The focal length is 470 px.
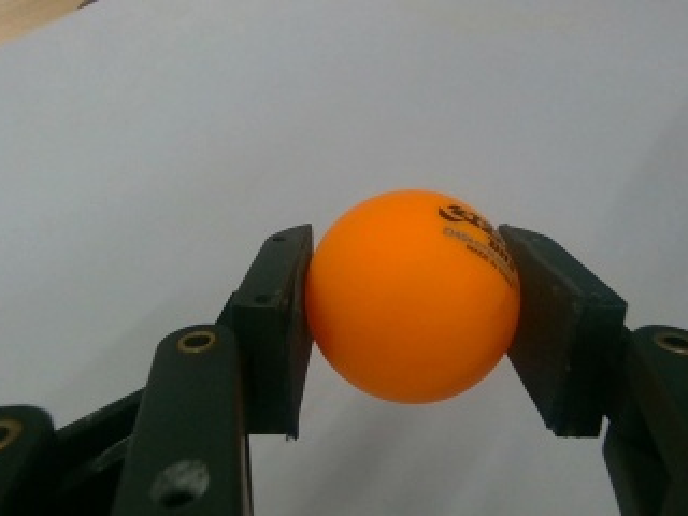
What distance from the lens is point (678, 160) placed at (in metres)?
0.213

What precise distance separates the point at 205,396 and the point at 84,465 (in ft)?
0.069

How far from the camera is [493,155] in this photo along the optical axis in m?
0.209

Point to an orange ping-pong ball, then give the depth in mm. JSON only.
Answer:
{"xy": [413, 297], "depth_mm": 78}

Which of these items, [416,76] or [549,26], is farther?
[549,26]

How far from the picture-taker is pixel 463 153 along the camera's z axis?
21.0 cm

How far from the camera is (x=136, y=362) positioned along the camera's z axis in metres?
0.153

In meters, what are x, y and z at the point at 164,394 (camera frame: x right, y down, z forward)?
(-0.023, 0.018, 0.062)

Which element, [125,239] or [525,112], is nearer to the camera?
[125,239]

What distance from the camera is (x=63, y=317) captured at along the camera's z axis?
16.0cm

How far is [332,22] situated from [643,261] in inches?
7.80

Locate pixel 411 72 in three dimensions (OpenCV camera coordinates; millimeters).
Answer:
(35, -96, 239)

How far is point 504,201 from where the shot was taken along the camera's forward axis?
0.196 meters

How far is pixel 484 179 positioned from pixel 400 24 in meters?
0.117

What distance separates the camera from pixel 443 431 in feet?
0.475

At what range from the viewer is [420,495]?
5.30 inches

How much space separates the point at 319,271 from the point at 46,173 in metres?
0.163

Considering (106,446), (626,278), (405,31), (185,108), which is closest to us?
(106,446)
